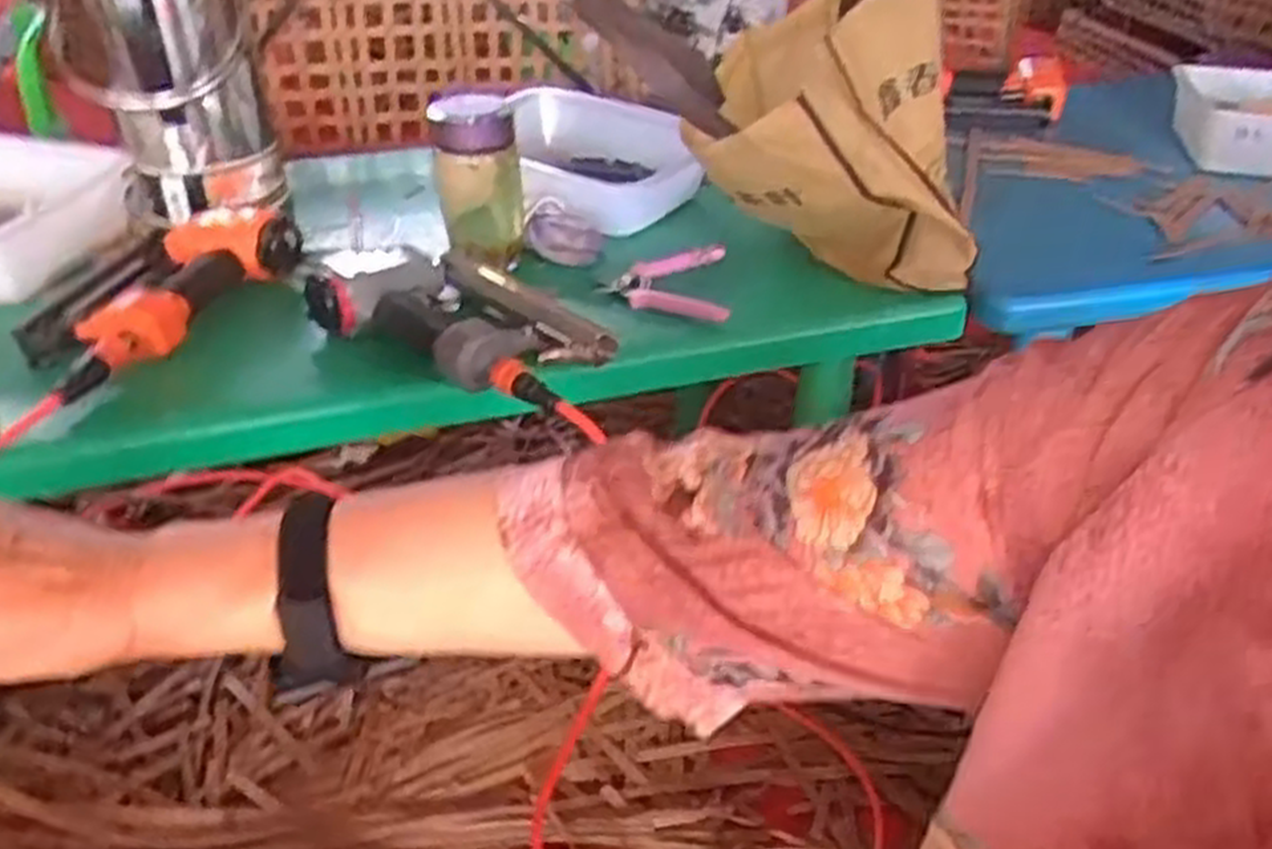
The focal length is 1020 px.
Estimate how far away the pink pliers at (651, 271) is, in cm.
98.3
